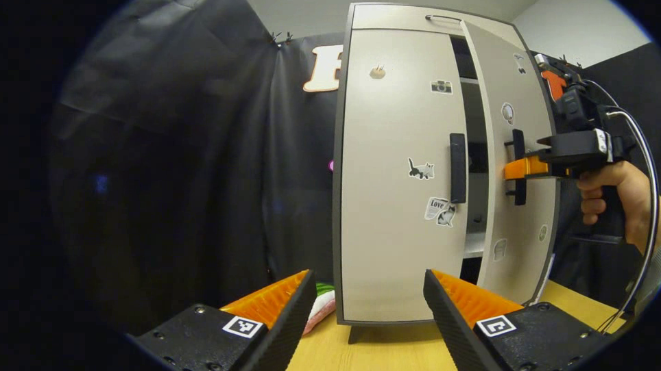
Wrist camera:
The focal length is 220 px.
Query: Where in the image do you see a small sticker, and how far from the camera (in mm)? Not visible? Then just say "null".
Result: (x=438, y=207), 378 mm
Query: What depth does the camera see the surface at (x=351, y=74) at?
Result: 419 mm
